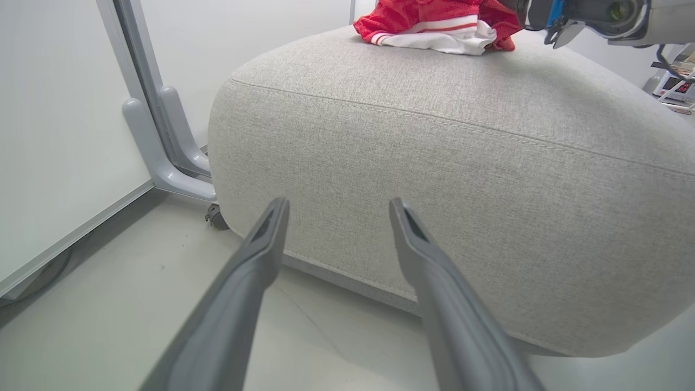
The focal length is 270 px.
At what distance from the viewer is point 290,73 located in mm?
284

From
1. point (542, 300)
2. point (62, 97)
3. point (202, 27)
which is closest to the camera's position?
point (542, 300)

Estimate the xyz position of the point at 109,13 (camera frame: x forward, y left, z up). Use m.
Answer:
(0.395, 0.378, 0.277)

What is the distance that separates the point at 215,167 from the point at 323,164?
16.5 centimetres

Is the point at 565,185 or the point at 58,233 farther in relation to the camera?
the point at 58,233

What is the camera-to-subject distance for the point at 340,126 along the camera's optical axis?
0.825 ft

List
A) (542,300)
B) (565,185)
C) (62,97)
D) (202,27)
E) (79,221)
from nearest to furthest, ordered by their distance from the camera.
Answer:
(565,185)
(542,300)
(62,97)
(79,221)
(202,27)

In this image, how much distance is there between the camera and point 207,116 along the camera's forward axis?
0.646 m

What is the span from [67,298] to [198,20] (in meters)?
0.575

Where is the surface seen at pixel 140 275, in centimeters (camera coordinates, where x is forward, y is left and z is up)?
(45.9, 36.9, -15.6)

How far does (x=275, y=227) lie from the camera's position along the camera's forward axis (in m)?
0.089

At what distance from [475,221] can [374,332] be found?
0.907 ft

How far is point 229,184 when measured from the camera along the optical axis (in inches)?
13.40

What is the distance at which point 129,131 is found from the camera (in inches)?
18.74

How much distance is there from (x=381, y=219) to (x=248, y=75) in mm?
221

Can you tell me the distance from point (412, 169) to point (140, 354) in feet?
1.492

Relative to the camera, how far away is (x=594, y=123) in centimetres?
21.3

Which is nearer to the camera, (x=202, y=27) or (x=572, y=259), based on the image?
(x=572, y=259)

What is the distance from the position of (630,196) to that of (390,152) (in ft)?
0.615

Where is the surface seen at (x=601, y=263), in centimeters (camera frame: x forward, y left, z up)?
(21.3, -21.2, -6.4)

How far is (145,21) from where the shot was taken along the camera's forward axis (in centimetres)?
45.0

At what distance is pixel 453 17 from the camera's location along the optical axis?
0.927 feet

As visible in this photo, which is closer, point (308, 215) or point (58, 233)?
point (308, 215)
